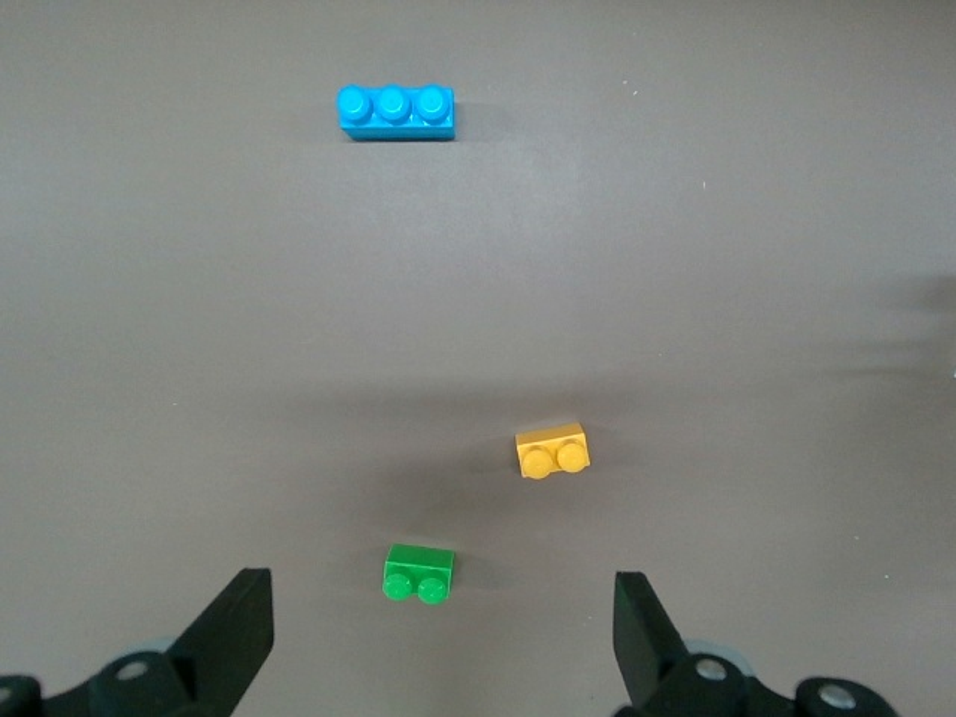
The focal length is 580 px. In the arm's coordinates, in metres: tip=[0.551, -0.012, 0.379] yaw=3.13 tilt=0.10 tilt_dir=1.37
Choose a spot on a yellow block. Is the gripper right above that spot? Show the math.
Yellow block: at (548, 448)
Going straight down, the gripper lands at: (479, 356)
Error right in the image ~ 0.062 m
Error up in the image ~ -0.076 m
Image right, in the arm's axes = (cos(yaw), sin(yaw)) = (cos(3.13), sin(3.13)) = (-1.000, 0.012)
Image up, in the arm's axes = (-sin(yaw), cos(yaw)) = (-0.012, -1.000)
Move = error right * image right + error up * image up = 0.062 * (-1.000, 0.012) + (-0.076) * (-0.012, -1.000) = (-0.061, 0.077) m
Target = tip + move = (0.551, -0.012) + (-0.061, 0.077) = (0.490, 0.065) m
Distance to move = sqrt((-0.061)**2 + 0.077**2) = 0.098 m
Lined up (within 0.02 m)? 0.098 >= 0.02, so no
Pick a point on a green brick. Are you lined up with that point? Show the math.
Green brick: at (416, 568)
Going straight down, the gripper lands at: (479, 356)
Error right in the image ~ -0.062 m
Error up in the image ~ -0.192 m
Image right, in the arm's axes = (cos(yaw), sin(yaw)) = (cos(3.13), sin(3.13)) = (-1.000, 0.012)
Image up, in the arm's axes = (-sin(yaw), cos(yaw)) = (-0.012, -1.000)
Move = error right * image right + error up * image up = -0.062 * (-1.000, 0.012) + (-0.192) * (-0.012, -1.000) = (0.064, 0.191) m
Target = tip + move = (0.551, -0.012) + (0.064, 0.191) = (0.615, 0.179) m
Distance to move = sqrt(0.064**2 + 0.191**2) = 0.201 m
Lined up (within 0.02 m)? 0.201 >= 0.02, so no
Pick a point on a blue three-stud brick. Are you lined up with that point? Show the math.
Blue three-stud brick: at (374, 112)
Going straight down, the gripper lands at: (479, 356)
Error right in the image ~ -0.080 m
Error up in the image ~ 0.210 m
Image right, in the arm's axes = (cos(yaw), sin(yaw)) = (cos(3.13), sin(3.13)) = (-1.000, 0.012)
Image up, in the arm's axes = (-sin(yaw), cos(yaw)) = (-0.012, -1.000)
Move = error right * image right + error up * image up = -0.080 * (-1.000, 0.012) + 0.210 * (-0.012, -1.000) = (0.077, -0.211) m
Target = tip + move = (0.551, -0.012) + (0.077, -0.211) = (0.628, -0.223) m
Distance to move = sqrt(0.077**2 + (-0.211)**2) = 0.225 m
Lined up (within 0.02 m)? 0.225 >= 0.02, so no
